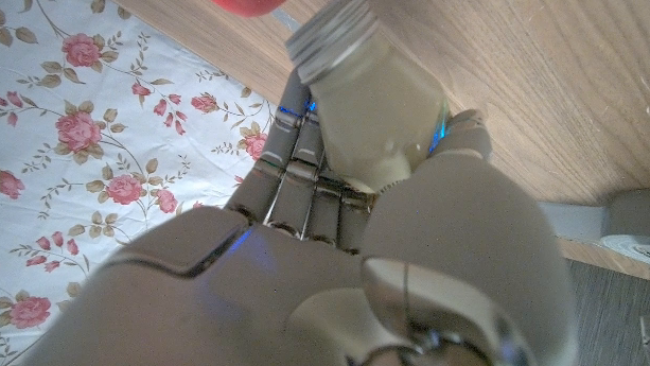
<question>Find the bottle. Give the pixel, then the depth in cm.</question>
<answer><366, 106>, 9.4 cm</answer>
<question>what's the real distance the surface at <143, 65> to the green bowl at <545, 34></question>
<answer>There isn't a green bowl in this view.</answer>
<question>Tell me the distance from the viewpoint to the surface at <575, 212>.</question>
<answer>Roughly 33.8 cm.</answer>
